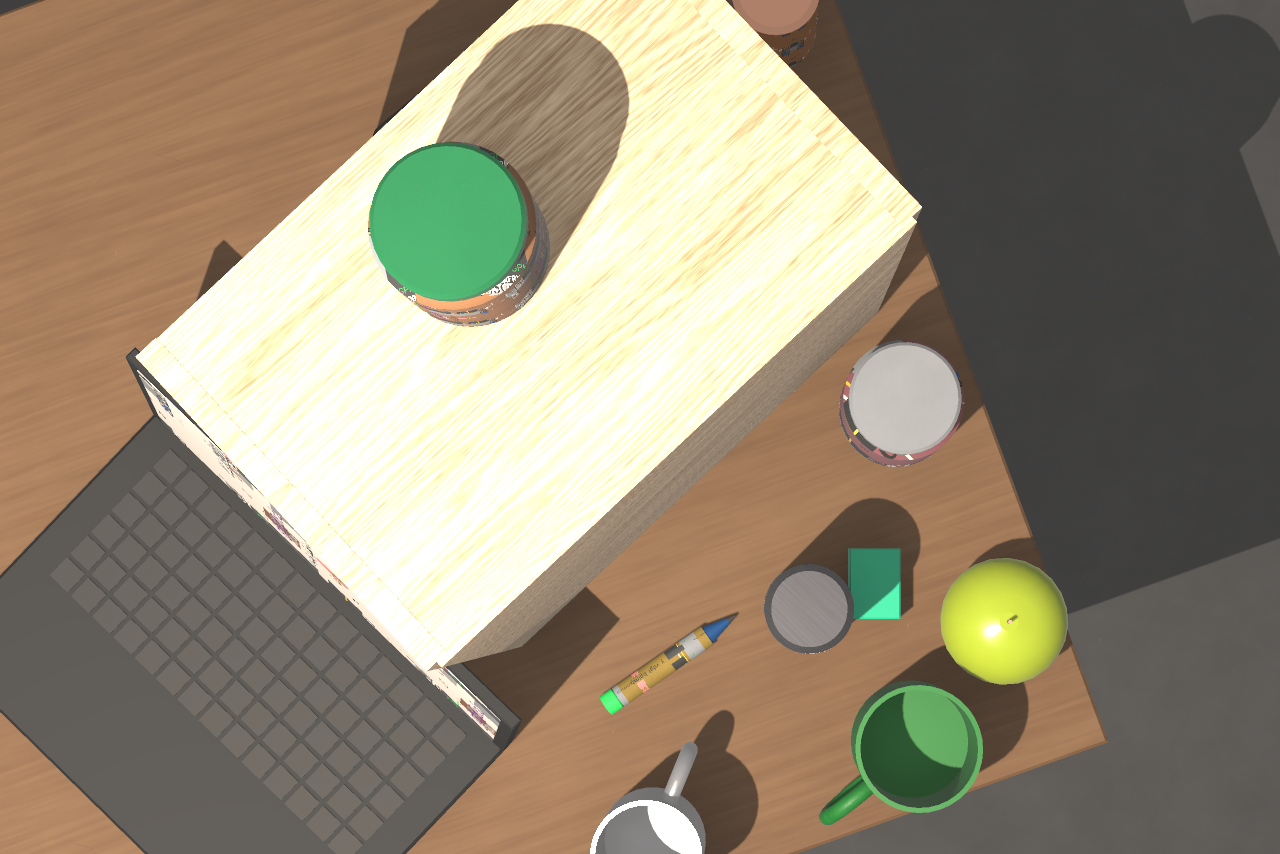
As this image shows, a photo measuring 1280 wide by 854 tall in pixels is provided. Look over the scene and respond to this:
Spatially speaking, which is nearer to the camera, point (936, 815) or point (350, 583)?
point (350, 583)

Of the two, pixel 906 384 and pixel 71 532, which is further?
pixel 71 532

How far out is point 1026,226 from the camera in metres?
2.630

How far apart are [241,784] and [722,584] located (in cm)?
33.0

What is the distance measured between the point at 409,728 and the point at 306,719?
0.066m

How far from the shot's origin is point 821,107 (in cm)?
142.0

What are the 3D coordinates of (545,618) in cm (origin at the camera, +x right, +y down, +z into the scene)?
(-5.8, 11.8, 182.5)

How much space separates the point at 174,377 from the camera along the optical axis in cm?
142.5

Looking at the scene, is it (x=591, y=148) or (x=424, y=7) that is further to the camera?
(x=424, y=7)

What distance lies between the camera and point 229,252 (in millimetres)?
1911

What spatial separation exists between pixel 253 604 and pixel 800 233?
604 mm

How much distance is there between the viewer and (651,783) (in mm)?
1882

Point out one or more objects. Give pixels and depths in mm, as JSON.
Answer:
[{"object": "jar", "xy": [459, 234], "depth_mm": 1309}, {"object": "mug", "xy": [910, 751], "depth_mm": 1873}]

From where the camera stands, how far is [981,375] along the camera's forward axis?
262.5 centimetres

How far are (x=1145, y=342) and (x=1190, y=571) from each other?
0.205 meters

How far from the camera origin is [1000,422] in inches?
103.23

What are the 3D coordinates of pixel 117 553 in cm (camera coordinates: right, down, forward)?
(-33.3, 8.1, 189.0)

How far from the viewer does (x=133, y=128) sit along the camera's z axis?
191.8 cm
